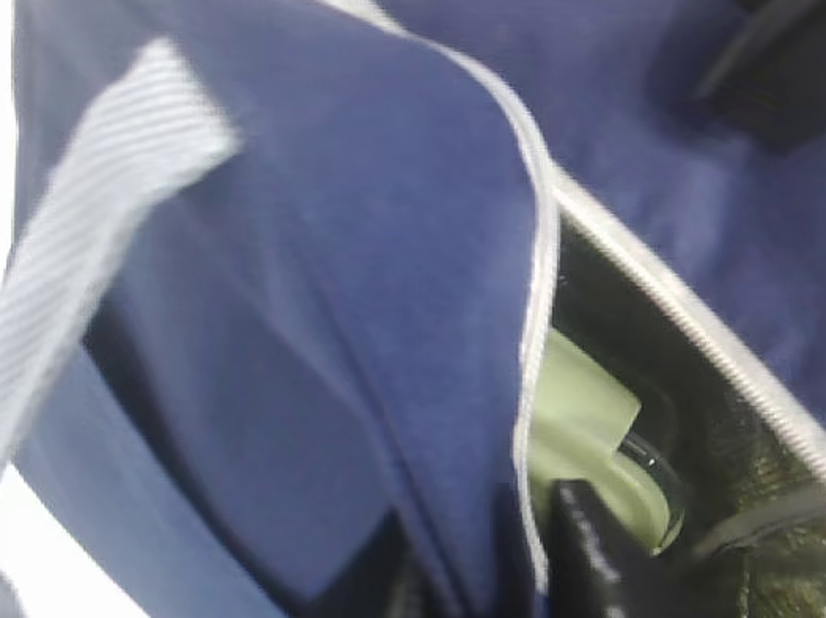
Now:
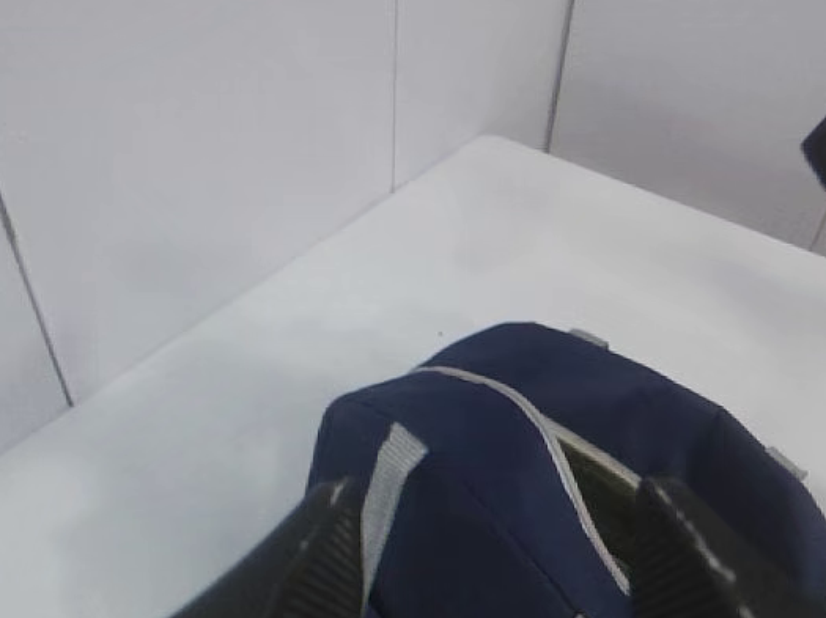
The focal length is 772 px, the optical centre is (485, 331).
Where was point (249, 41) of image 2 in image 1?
out of view
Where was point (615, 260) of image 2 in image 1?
out of view
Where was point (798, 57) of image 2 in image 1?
out of view
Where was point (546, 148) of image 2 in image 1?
out of view
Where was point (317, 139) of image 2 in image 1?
out of view
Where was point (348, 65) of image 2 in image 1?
out of view
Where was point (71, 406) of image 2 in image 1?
out of view
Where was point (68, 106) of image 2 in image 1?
out of view
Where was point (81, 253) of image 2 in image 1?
out of view
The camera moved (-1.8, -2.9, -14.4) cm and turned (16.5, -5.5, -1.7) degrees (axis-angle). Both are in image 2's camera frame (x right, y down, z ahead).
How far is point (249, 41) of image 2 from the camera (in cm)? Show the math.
Match in image 1: out of view, so can't triangulate
Depth ≈ 58.0 cm
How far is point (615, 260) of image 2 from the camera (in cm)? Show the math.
Match in image 1: out of view, so can't triangulate
Depth ≈ 71.8 cm
